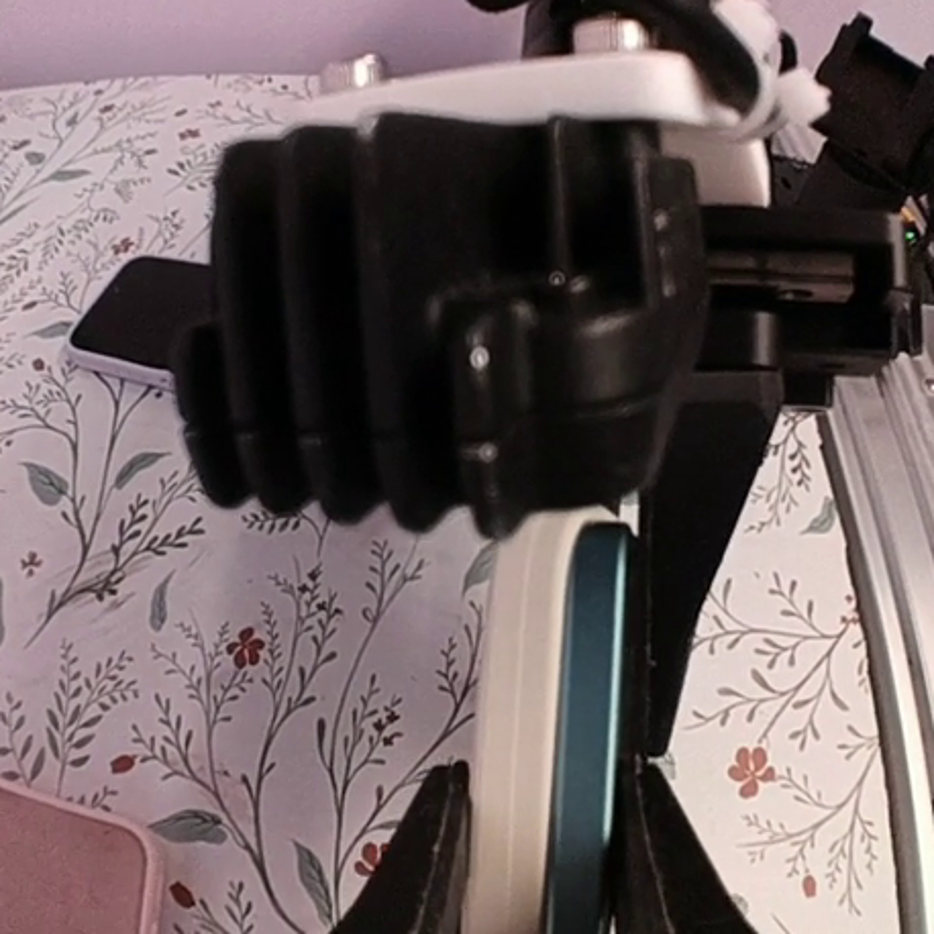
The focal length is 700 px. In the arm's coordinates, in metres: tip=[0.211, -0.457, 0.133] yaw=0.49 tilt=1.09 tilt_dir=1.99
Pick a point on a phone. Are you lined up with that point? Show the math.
Phone: pixel (123, 339)
Where the gripper would land, going straight down: (542, 794)
Error right in the image ≈ -0.179 m
Error up in the image ≈ 0.193 m
Image right, in the arm's axes = (cos(yaw), sin(yaw)) = (cos(0.49), sin(0.49)) = (0.882, 0.471)
Image up, in the arm's axes = (-sin(yaw), cos(yaw)) = (-0.471, 0.882)
Move = error right · image right + error up · image up = -0.179 · (0.882, 0.471) + 0.193 · (-0.471, 0.882) = (-0.249, 0.086) m
Goal = tip + move = (0.211, -0.457) + (-0.249, 0.086) = (-0.038, -0.371) m
Length of the move = √((-0.249)² + 0.086²) = 0.263 m
Lined up (within 0.02 m)? 0.263 ≥ 0.02, so no
